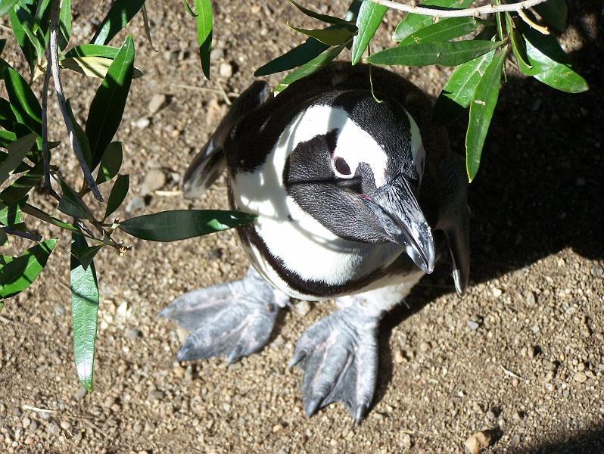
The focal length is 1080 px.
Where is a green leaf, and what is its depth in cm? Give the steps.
Position in the image: (84, 314)
Endpoints: (79, 234), (88, 391)
Span in pixels = sqrt((88 - 79)**2 + (391 - 234)**2) = 157 px
Actual span ~ 11.5 cm
Depth = focal length * actual span / span in pixels = 1080 * 11.5 / 157 = 79.1 cm
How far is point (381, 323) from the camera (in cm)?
111.5
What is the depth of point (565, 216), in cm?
111.4
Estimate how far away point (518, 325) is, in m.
1.092
